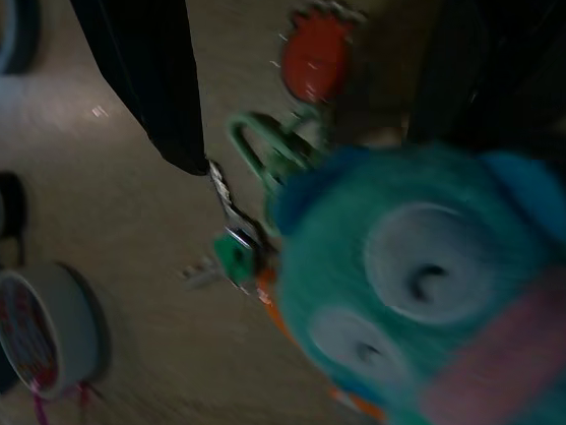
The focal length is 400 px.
[INFO] point (x=172, y=254) distance from lens: 18.9 cm
[INFO] the plush at (x=433, y=299) depth estimate: 7.3 cm
[INFO] point (x=260, y=153) to the plush at (x=433, y=299) dist: 9.2 cm
[INFO] point (x=43, y=187) behind point (x=378, y=68) (depth): 12.6 cm
[INFO] nearer item, point (x=86, y=127) vs point (x=207, y=218): Point (x=207, y=218)
[INFO] point (x=183, y=202) depth: 17.8 cm
[INFO] point (x=260, y=153) observed depth: 15.0 cm
